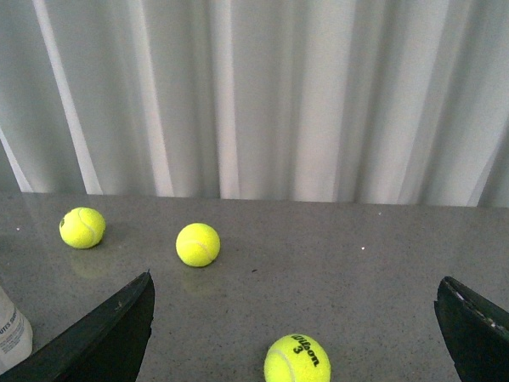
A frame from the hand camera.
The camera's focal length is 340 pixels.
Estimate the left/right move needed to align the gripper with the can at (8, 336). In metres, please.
left: 0.268
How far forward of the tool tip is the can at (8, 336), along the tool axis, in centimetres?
15.4
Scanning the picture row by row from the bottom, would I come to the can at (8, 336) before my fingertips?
yes
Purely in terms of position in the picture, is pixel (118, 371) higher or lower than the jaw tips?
lower
